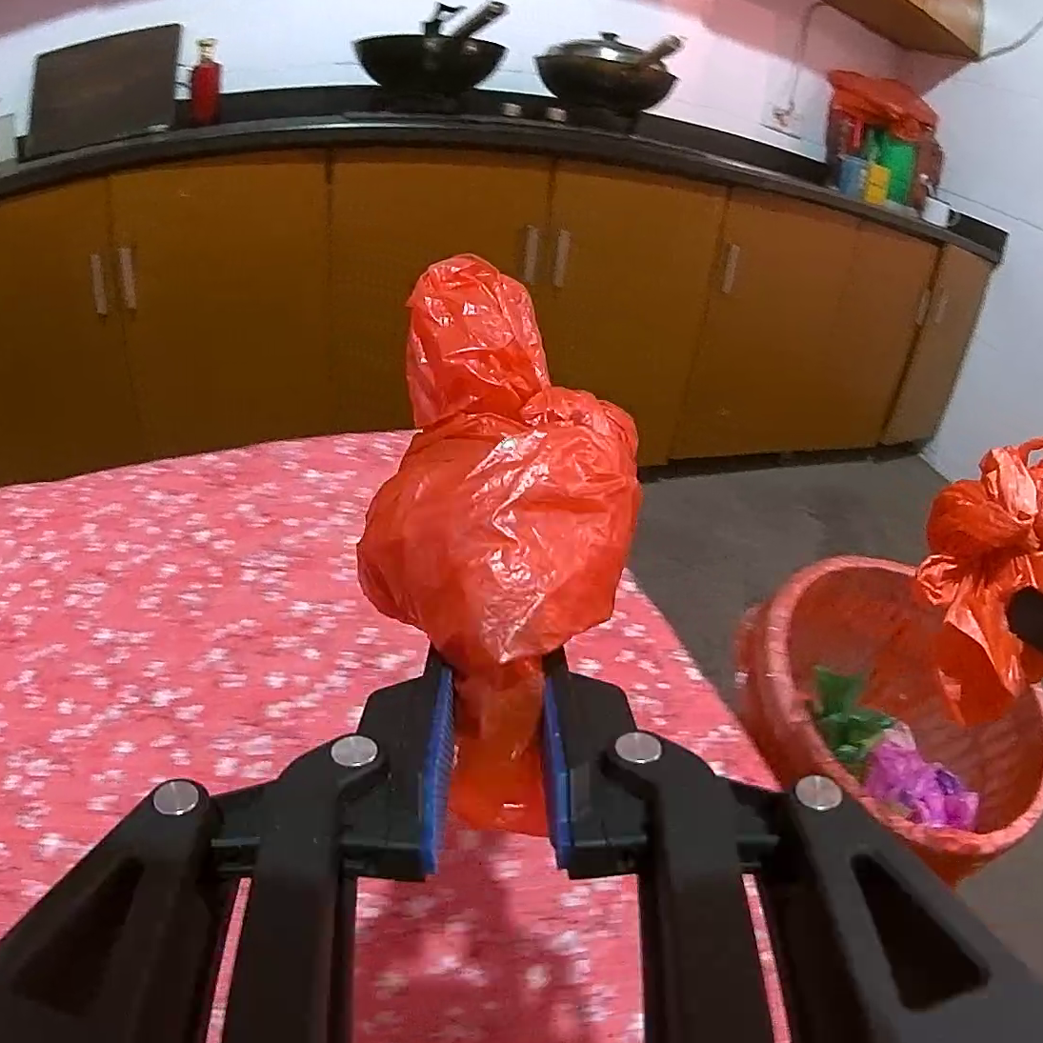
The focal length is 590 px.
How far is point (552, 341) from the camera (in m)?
1.091
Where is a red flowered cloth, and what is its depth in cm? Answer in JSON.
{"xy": [120, 633], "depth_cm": 29.5}
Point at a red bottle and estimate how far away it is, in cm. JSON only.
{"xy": [206, 81], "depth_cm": 97.5}
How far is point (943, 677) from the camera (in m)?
0.158
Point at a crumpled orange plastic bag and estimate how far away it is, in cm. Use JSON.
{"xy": [501, 500], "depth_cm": 10.3}
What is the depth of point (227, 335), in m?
0.907
